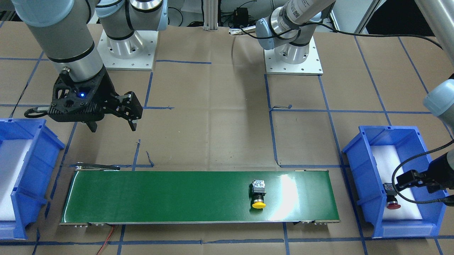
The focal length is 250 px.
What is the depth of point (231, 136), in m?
0.917
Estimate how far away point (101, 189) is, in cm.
73.0
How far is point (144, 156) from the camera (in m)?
0.863
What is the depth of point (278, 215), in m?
0.715
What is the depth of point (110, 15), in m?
0.897
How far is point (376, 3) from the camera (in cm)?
174.9
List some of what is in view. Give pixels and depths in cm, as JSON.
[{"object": "red black conveyor wire", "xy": [112, 225], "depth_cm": 72.1}]
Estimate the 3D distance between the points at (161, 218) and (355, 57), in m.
1.084
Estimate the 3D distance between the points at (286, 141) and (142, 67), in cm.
67.1
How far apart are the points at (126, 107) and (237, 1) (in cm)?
224.3
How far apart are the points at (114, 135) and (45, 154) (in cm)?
20.9
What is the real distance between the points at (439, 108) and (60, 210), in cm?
103.3
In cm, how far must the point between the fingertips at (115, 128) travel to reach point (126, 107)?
7.5
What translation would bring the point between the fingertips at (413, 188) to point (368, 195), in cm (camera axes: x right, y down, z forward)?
-9.5, 3.5, 5.7
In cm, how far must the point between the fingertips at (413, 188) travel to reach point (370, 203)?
12.2
